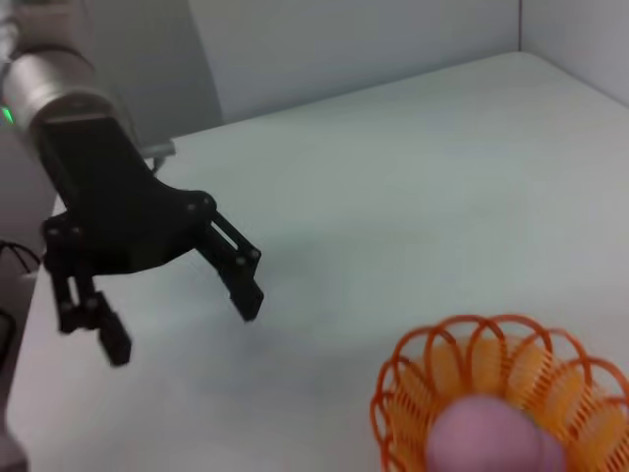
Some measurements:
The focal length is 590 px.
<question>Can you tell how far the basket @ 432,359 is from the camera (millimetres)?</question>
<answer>About 350 millimetres</answer>
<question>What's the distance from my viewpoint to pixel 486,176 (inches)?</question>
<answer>About 21.5 inches</answer>
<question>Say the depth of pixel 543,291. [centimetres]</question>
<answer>About 41.7 centimetres</answer>
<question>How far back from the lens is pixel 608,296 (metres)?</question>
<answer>About 0.403 metres</answer>
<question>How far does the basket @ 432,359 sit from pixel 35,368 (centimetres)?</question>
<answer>About 29.4 centimetres</answer>
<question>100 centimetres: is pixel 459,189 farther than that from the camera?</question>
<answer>No</answer>
